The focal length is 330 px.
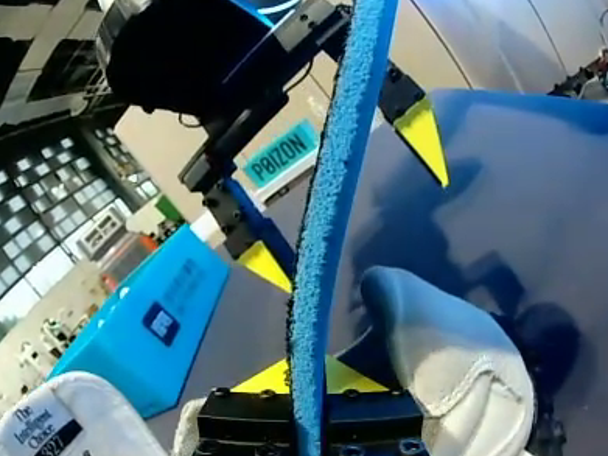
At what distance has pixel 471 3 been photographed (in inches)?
58.16

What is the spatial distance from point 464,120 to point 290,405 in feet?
1.75

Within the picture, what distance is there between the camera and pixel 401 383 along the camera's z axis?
0.273 ft

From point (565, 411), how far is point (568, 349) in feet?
0.12

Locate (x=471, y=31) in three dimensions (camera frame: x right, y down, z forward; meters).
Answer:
(1.026, -1.214, 1.570)

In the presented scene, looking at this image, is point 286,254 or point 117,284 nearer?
point 286,254

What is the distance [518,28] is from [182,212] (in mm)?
2882

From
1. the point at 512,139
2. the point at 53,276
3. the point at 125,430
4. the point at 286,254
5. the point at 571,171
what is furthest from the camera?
the point at 53,276

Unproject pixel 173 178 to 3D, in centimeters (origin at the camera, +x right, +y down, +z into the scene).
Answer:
(-105.3, -40.2, 248.6)

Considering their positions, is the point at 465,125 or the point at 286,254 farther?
the point at 465,125

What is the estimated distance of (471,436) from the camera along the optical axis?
7.2cm

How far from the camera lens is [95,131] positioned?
7.58m

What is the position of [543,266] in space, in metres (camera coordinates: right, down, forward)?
(0.164, 0.026, 0.181)

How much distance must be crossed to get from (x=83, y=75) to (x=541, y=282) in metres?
9.80

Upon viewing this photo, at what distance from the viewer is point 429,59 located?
171.1 centimetres

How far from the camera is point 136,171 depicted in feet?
25.18

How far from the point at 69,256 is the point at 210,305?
893.0 centimetres

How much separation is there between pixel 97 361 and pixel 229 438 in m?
0.37

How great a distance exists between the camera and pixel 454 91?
64.6 cm

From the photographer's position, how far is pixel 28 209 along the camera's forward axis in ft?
21.21

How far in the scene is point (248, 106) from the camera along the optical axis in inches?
6.65

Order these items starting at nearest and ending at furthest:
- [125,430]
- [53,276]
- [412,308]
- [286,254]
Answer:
[412,308]
[125,430]
[286,254]
[53,276]
